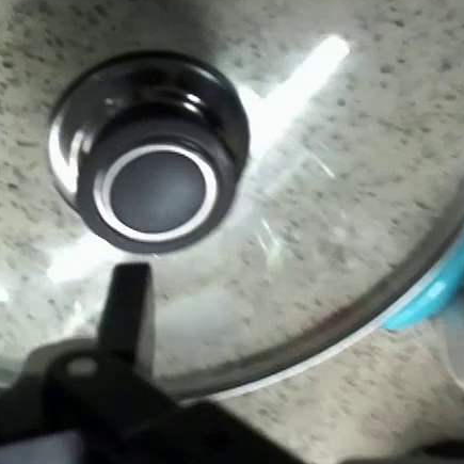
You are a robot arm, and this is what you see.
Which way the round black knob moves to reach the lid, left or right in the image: left.
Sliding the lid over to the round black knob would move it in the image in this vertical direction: down.
